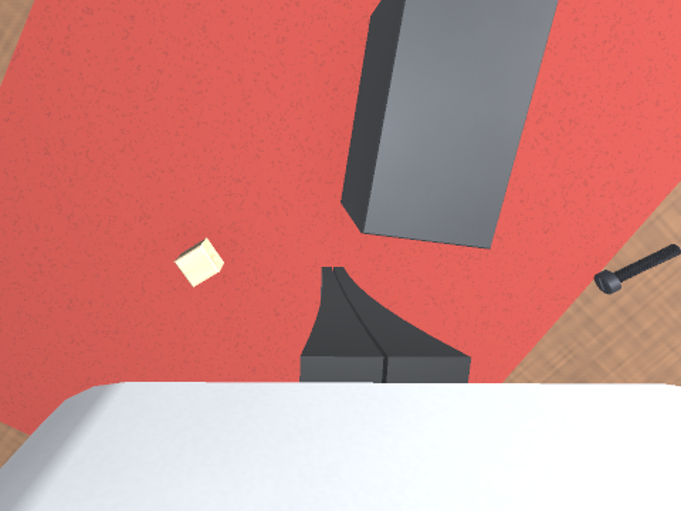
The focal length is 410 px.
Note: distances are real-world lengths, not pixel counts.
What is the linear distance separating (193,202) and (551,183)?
0.741 feet

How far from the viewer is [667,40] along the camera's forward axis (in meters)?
0.258

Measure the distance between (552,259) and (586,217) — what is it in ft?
0.107

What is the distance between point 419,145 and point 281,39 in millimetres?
116

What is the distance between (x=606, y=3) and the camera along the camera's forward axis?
0.812 feet

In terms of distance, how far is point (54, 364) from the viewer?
27.1 centimetres

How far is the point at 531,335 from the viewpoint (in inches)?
12.05

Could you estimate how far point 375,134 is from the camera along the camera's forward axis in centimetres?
18.0

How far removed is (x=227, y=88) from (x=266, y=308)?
14.1cm

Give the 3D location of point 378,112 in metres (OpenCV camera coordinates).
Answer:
(0.015, -0.061, 0.179)

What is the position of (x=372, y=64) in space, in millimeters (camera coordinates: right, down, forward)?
(15, -95, 208)

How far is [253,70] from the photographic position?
0.234 metres

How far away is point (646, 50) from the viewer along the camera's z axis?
25.8cm

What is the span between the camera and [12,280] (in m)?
0.251
